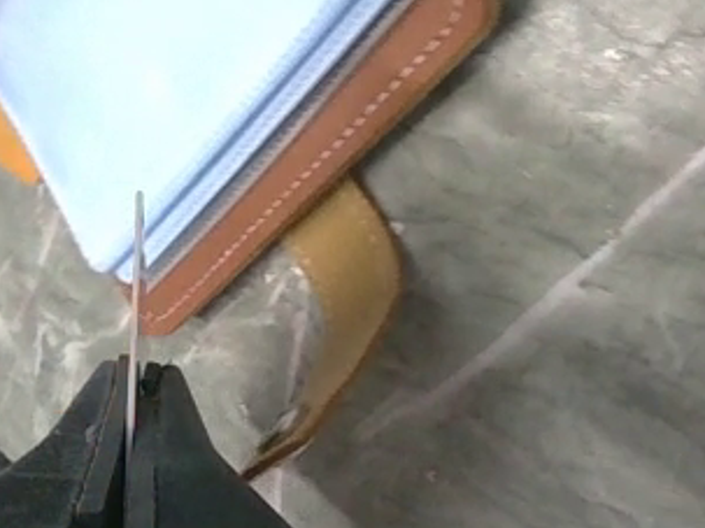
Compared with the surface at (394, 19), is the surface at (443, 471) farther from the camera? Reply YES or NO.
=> YES
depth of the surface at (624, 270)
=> 0.139 m
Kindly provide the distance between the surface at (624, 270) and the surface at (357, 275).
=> 0.043 m
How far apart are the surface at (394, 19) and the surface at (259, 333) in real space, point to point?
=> 0.076 m
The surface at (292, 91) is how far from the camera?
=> 0.146 m
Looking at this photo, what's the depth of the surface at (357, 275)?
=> 0.165 m
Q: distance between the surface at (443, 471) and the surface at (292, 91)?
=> 0.069 m
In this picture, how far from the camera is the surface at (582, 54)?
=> 0.132 m
